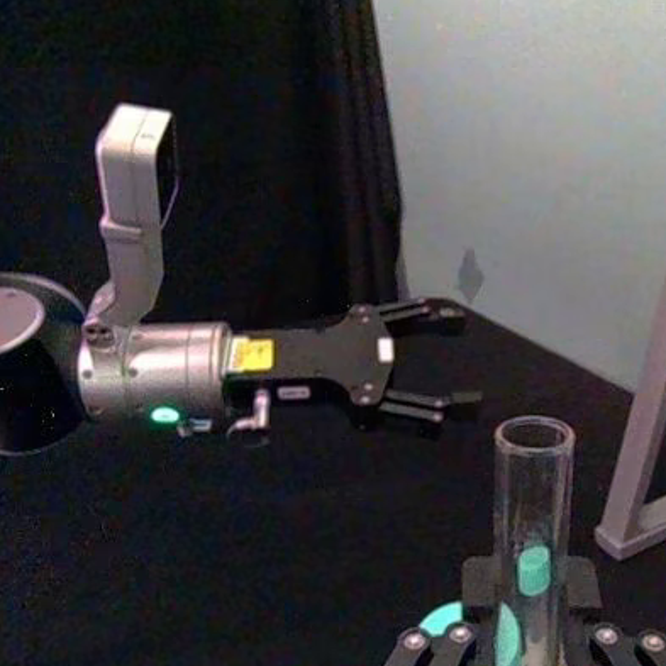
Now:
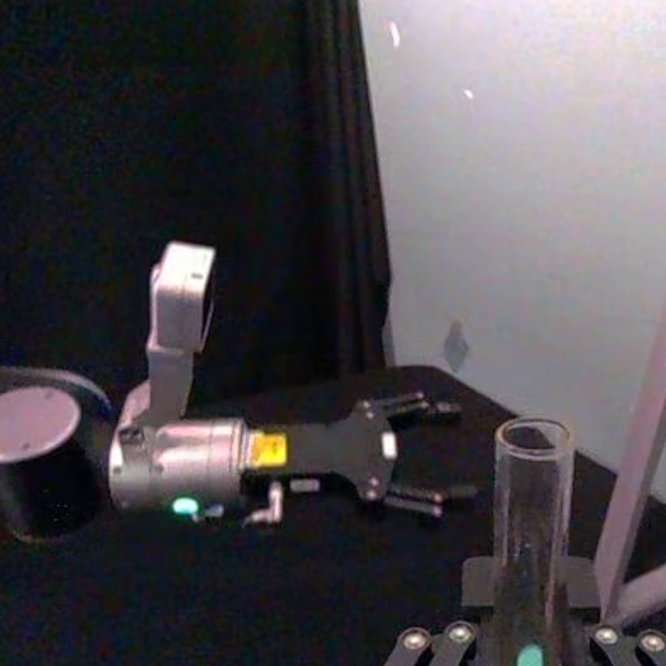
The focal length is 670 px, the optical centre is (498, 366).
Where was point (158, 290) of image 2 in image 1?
[103, 150]
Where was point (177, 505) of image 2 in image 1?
[155, 414]
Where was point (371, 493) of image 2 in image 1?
[365, 399]
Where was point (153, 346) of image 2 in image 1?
[107, 223]
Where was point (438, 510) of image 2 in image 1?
[438, 416]
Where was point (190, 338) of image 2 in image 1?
[147, 212]
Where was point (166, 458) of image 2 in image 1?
[140, 361]
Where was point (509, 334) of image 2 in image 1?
[524, 254]
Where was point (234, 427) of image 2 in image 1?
[215, 331]
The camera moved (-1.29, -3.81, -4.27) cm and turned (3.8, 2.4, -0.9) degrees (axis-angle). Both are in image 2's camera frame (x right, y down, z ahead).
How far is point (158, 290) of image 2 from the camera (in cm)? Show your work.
In image 1: (103, 150)
Lens distortion: small
With the camera's turn undone = (103, 150) rotated by (-3.8, -2.4, 0.9) degrees = (76, 187)
Shift in y = 187 − 290 = -103 px
Pixels from centre = 187 − 366 = -179 px
Depth = (focal length × move down − pixels from centre × move ahead) ÷ shift = (670 × (-3.81) − (-179) × (-4.27)) ÷ (-103) = (-2552.7 − 764.33) ÷ (-103) = -3317.03 ÷ (-103) = 32.2 cm
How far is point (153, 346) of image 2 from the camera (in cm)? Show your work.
In image 1: (107, 223)
Lens distortion: small
With the camera's turn undone = (107, 223) rotated by (-3.8, -2.4, 0.9) degrees = (76, 259)
Shift in y = 259 − 346 = -87 px
Pixels from centre = 259 − 366 = -107 px
Depth = (focal length × move down − pixels from centre × move ahead) ÷ shift = (670 × (-3.81) − (-107) × (-4.27)) ÷ (-87) = (-2552.7 − 456.89) ÷ (-87) = -3009.59 ÷ (-87) = 34.6 cm
